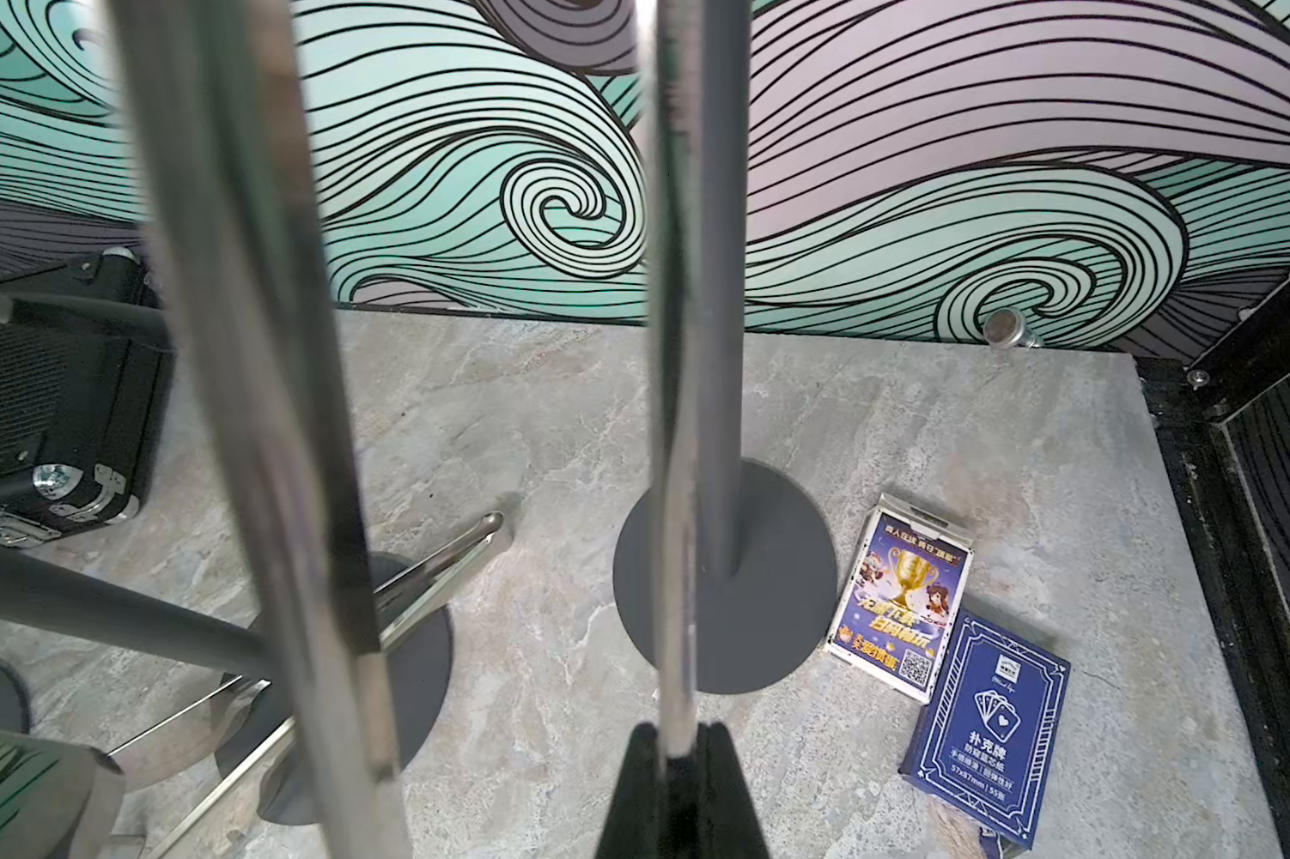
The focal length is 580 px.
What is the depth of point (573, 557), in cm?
38.0
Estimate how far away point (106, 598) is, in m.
0.213
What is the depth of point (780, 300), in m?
0.448
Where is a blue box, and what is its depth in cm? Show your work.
Location: (982, 744)
Endpoints: (964, 811), (1028, 643)
Size in pixels = sqrt((1028 - 964)^2 + (811 - 643)^2) = 180 px
Physical size ≈ 9.1 cm
Depth = focal length * physical size / size in pixels = 580 * 9.1 / 180 = 29.3 cm
